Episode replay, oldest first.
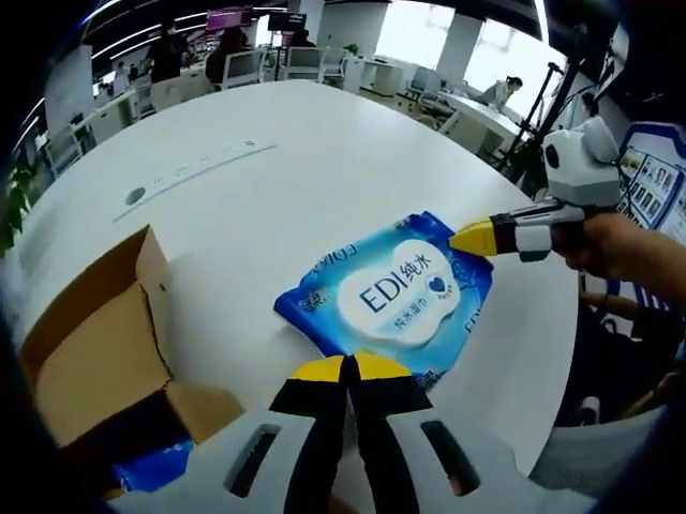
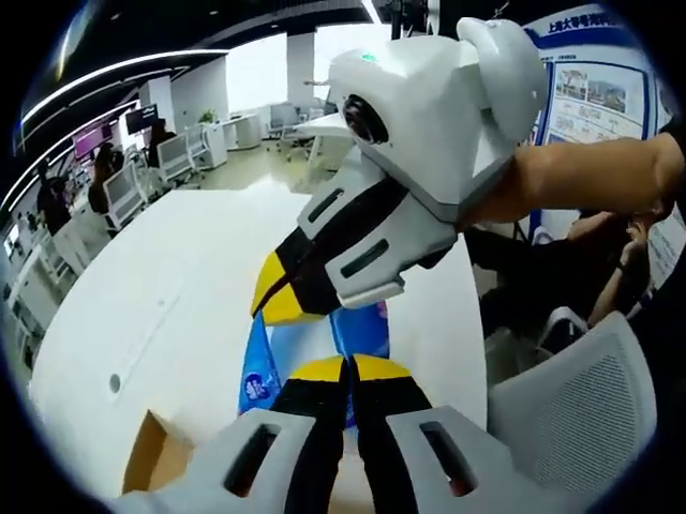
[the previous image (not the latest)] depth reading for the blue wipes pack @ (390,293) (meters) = 0.157
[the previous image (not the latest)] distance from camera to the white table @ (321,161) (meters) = 0.316
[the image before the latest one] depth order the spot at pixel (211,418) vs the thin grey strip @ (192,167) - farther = thin grey strip @ (192,167)
